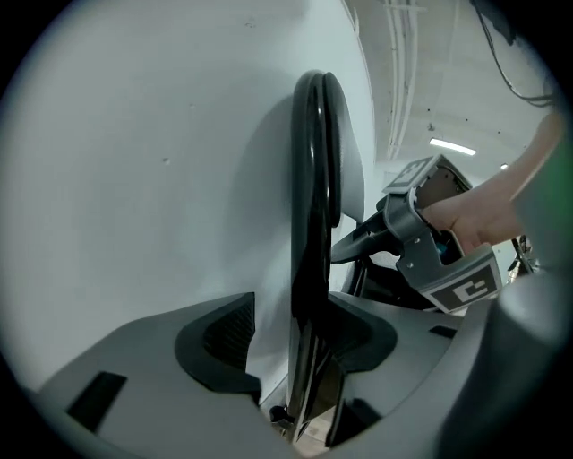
Prompt: Give the depth of pixel (385,129) relative to the camera.
Response: 2.11 m.

